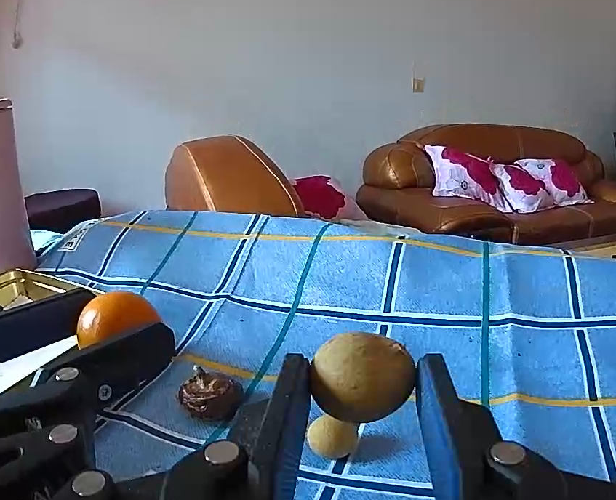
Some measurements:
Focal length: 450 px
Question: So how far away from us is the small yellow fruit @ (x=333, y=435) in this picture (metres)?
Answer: It's about 0.225 metres away.

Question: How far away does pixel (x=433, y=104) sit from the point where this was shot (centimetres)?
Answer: Maybe 284.0 centimetres.

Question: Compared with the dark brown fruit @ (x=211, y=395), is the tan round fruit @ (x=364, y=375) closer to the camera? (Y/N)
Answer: Y

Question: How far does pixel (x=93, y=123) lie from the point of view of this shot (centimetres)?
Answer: It's about 227.7 centimetres away.

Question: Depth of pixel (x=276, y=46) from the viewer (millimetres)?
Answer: 2459 millimetres or so.

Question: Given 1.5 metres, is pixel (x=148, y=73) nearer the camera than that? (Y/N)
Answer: N

